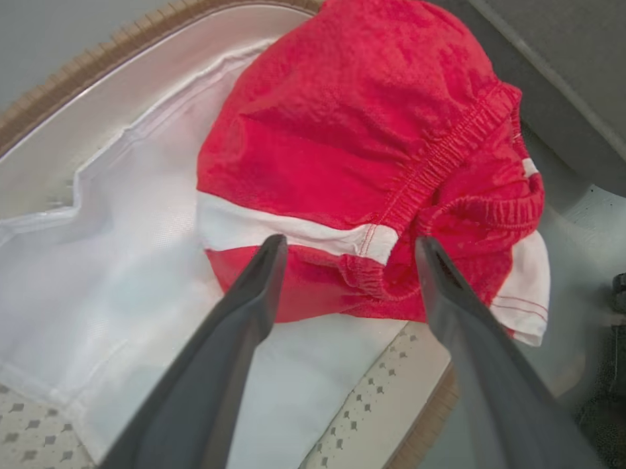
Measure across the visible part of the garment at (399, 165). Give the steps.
Physical size ≈ 20.6 cm
Edges: (201, 147), (540, 178)
Size in pixels = sqrt((540 - 201)^2 + (178 - 147)^2) = 340 px
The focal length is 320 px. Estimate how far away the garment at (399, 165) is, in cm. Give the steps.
Depth = focal length * physical size / size in pixels = 320 * 20.6 / 340 = 19.4 cm
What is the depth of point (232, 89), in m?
0.208
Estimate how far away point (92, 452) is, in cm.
17.8
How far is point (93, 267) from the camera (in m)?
0.200
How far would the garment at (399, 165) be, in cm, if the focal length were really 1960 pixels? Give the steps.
Depth = focal length * physical size / size in pixels = 1960 * 20.6 / 340 = 118.8 cm
